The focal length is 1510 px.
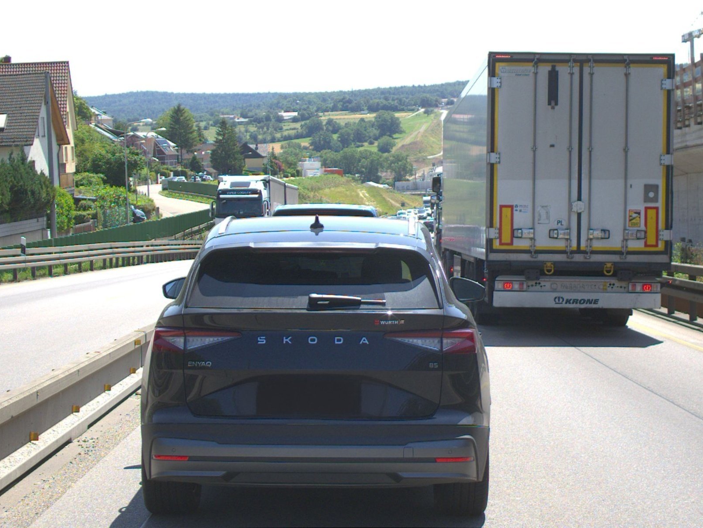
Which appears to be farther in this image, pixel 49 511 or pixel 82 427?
pixel 82 427

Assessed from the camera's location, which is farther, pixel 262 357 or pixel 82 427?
pixel 82 427

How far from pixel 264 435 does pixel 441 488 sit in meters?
0.85

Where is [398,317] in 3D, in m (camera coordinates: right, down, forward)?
(0.22, 0.25, 6.99)

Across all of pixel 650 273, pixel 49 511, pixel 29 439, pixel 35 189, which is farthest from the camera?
pixel 35 189

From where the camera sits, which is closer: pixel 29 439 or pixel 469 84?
pixel 29 439

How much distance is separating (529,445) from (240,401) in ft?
14.4

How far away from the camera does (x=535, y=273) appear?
68.9ft

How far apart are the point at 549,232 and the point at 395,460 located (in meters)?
14.1

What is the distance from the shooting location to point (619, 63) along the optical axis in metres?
20.6

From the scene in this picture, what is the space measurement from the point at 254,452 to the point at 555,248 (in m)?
14.0

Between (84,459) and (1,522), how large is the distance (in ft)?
6.65

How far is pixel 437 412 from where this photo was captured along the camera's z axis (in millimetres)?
7066

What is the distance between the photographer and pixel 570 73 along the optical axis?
20.6 m

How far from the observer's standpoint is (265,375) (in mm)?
6921

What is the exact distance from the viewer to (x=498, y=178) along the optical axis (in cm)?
2068

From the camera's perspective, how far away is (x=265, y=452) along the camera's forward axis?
23.0ft

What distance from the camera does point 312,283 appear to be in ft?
23.4

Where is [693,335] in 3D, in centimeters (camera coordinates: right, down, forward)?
(504, 104, 2219)

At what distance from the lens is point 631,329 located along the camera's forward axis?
23.3 m

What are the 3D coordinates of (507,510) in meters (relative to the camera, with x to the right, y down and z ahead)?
(0.85, 1.32, 8.16)

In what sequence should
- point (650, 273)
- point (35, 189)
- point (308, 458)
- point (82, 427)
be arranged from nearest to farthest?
1. point (308, 458)
2. point (82, 427)
3. point (650, 273)
4. point (35, 189)

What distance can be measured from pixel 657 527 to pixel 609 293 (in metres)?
13.0
